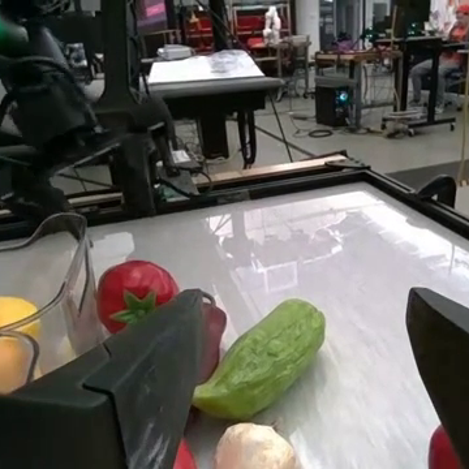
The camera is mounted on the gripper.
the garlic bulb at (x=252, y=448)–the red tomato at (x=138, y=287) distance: 16 cm
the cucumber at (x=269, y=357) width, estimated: 4 cm
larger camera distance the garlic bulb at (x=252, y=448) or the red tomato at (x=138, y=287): The red tomato
